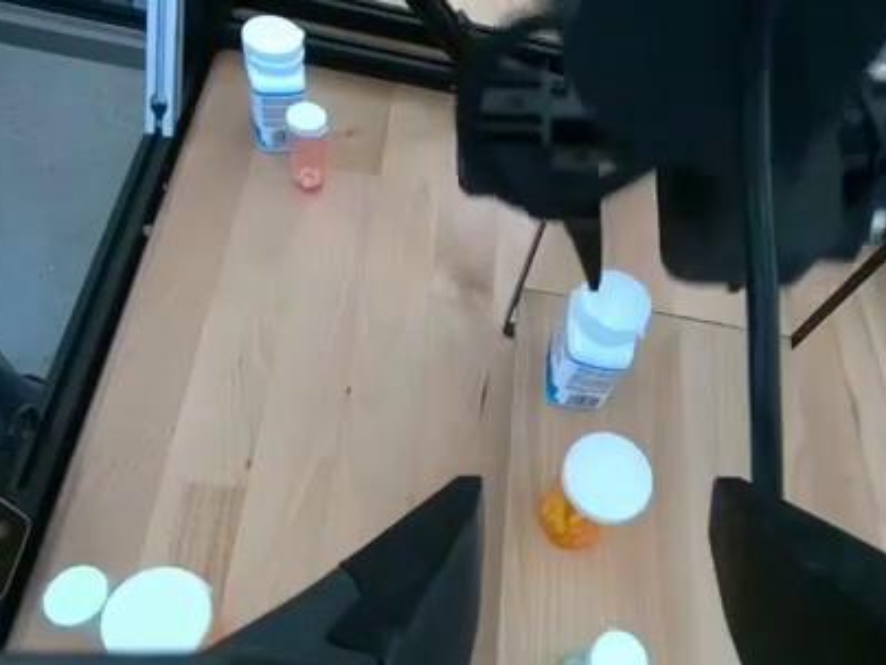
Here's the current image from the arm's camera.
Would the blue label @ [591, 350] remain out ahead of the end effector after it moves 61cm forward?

No

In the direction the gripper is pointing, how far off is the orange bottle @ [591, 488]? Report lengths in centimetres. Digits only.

20.8

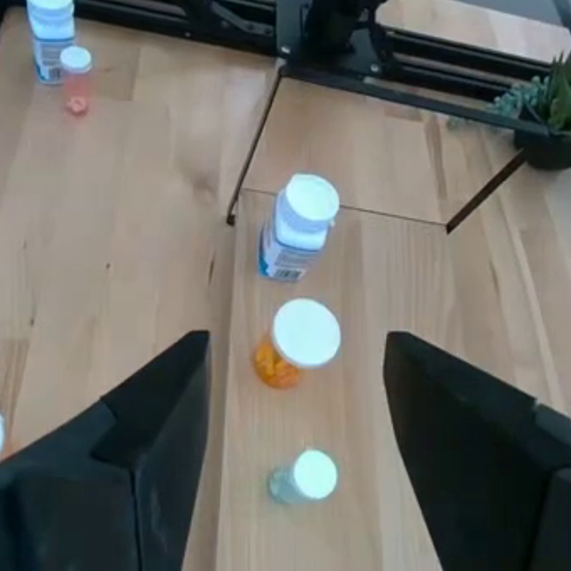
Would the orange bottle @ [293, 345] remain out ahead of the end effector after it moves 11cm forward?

Yes

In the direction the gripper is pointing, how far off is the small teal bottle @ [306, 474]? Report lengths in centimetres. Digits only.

15.0

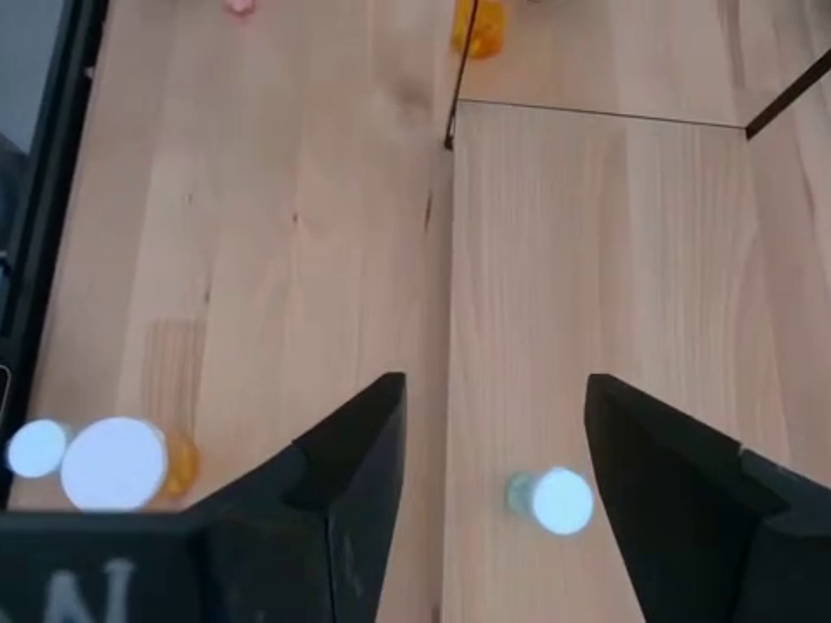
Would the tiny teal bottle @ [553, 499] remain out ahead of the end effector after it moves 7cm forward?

Yes

